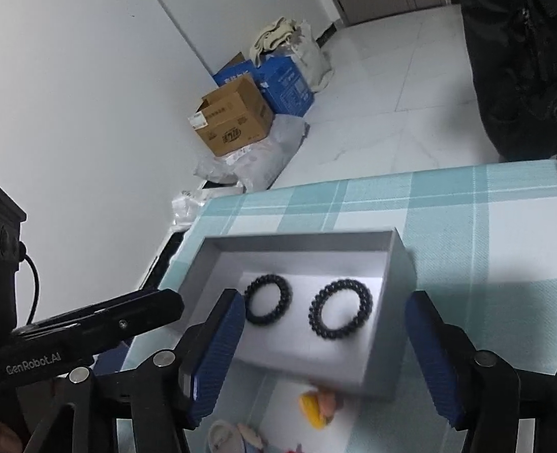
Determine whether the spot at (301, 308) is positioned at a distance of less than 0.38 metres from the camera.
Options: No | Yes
Yes
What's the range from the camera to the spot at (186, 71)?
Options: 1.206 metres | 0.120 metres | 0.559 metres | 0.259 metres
1.206 metres
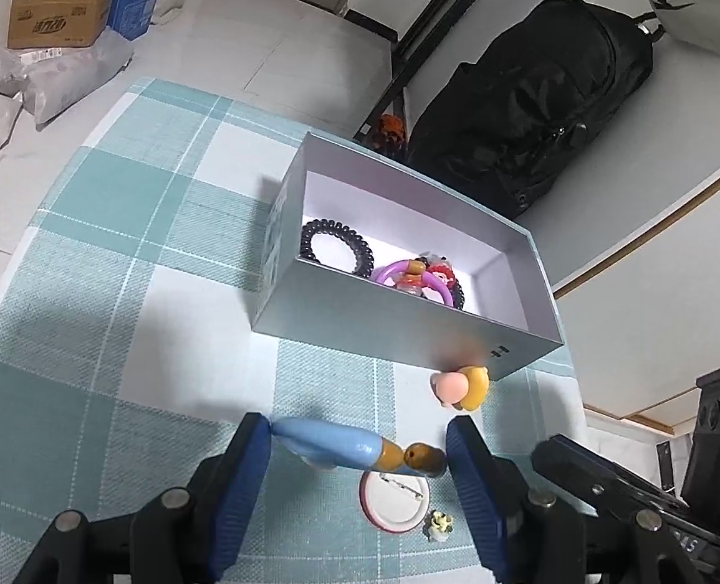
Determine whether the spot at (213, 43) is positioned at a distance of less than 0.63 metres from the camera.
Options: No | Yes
No
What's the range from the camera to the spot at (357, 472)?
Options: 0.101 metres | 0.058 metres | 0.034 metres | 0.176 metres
0.176 metres
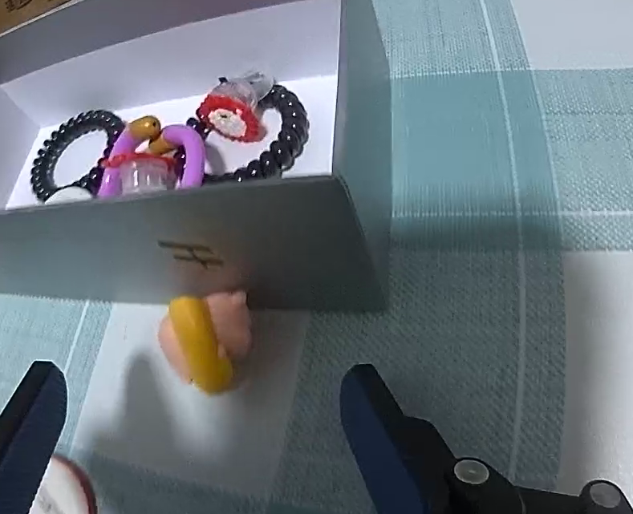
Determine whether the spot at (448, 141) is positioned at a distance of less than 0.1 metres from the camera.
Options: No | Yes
No
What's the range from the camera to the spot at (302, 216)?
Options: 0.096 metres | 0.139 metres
0.096 metres
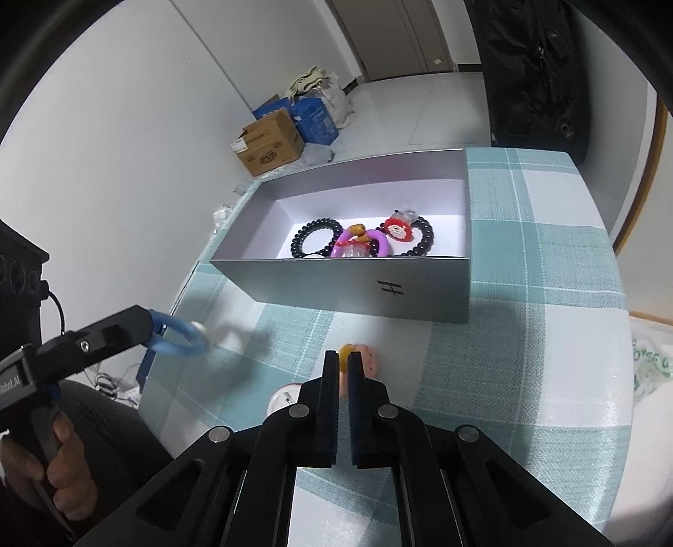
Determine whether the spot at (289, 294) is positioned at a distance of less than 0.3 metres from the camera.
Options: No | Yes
Yes
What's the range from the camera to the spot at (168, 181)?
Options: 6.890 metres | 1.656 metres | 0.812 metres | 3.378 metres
0.812 metres
